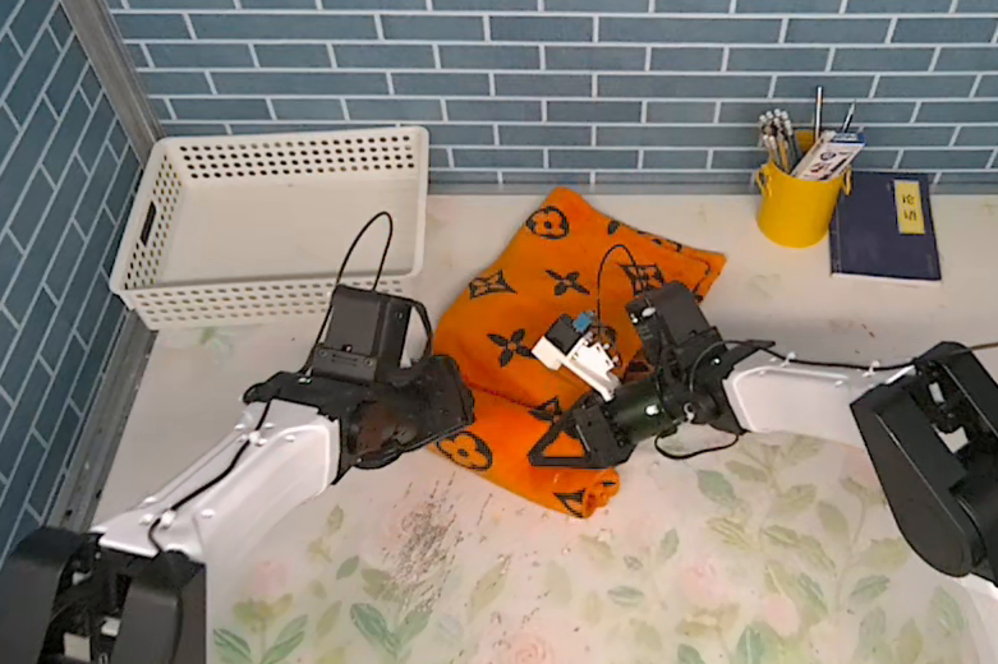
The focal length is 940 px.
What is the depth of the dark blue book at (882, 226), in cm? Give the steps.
Edge pixels: (828, 226), (937, 226)
Physical size ~ 13.8 cm
Size in pixels = 937 - 828 = 109 px
Distance from the camera = focal length * physical size / size in pixels = 940 * 13.8 / 109 = 119.0 cm
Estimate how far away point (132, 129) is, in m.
1.167
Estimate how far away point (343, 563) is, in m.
0.912
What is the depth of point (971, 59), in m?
1.116
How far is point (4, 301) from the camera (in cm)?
90.7
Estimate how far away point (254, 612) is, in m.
0.884
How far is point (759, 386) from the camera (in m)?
0.760
